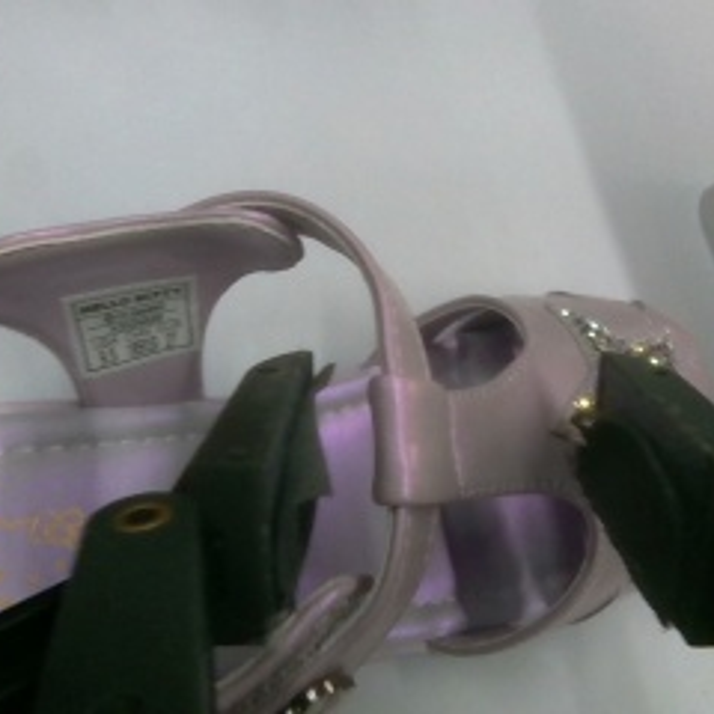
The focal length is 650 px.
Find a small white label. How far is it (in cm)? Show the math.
Location: (135, 319)
Edge pixels: (77, 337), (193, 313)
Size in the image = sqrt((193 - 77)^2 + (337 - 313)^2) = 118 px
Physical size: about 1.7 cm
Distance from the camera = focal length * physical size / size in the image = 650 * 1.7 / 118 = 9.4 cm
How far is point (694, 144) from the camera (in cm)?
26.5
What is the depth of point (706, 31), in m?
0.311
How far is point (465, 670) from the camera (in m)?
0.141
